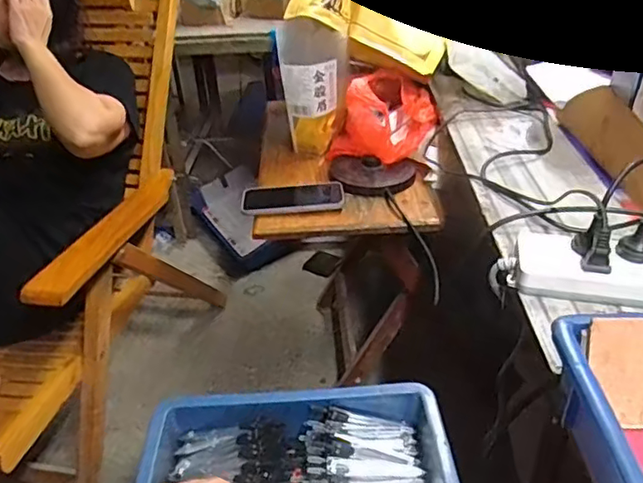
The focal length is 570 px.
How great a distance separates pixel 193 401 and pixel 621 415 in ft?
1.302

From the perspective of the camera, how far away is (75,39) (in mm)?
1064

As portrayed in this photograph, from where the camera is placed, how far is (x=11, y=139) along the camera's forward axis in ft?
3.256

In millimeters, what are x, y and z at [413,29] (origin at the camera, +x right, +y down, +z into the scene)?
(161, -371, 1001)

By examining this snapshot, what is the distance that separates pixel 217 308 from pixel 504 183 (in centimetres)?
96.3

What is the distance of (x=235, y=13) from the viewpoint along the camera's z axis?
1.508 meters

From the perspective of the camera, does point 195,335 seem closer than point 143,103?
No

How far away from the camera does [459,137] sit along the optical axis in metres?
0.860

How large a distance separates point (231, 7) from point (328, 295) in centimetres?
78.9

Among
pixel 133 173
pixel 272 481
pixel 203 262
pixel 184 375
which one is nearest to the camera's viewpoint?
pixel 272 481

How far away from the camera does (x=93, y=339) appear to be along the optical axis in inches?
37.52

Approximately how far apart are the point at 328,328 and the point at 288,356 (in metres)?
0.124

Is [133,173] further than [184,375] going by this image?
No

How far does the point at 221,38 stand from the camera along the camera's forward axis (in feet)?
4.427

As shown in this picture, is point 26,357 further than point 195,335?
No

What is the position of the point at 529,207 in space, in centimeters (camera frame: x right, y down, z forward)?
(24.7, -4.0, 67.8)

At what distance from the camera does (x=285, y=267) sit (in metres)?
1.616

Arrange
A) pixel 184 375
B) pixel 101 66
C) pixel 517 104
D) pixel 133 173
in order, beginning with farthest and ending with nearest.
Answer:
pixel 184 375
pixel 133 173
pixel 101 66
pixel 517 104

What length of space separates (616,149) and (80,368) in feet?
2.876

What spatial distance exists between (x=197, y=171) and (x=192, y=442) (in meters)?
1.347

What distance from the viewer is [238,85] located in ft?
6.633

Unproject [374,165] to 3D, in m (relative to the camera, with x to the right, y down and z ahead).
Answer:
(0.088, -0.126, 0.947)

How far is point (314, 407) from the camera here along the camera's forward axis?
1.952ft
